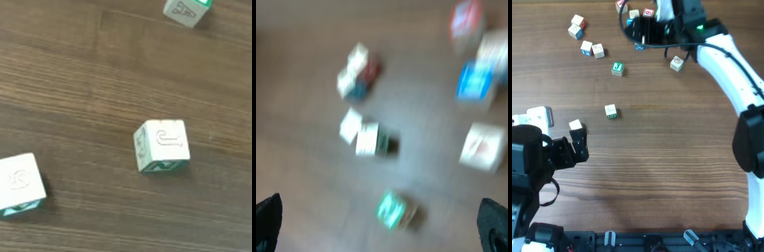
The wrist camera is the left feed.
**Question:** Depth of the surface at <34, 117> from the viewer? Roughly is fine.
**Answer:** The surface at <34, 117> appears at a camera distance of 32 cm.

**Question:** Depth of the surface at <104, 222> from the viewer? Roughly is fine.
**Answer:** The surface at <104, 222> appears at a camera distance of 31 cm.

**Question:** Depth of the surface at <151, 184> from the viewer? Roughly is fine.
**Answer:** The surface at <151, 184> appears at a camera distance of 33 cm.

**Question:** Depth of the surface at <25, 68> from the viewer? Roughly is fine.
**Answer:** The surface at <25, 68> appears at a camera distance of 34 cm.

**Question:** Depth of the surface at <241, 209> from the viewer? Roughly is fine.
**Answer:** The surface at <241, 209> appears at a camera distance of 35 cm.

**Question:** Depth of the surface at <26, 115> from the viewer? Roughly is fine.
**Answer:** The surface at <26, 115> appears at a camera distance of 32 cm.

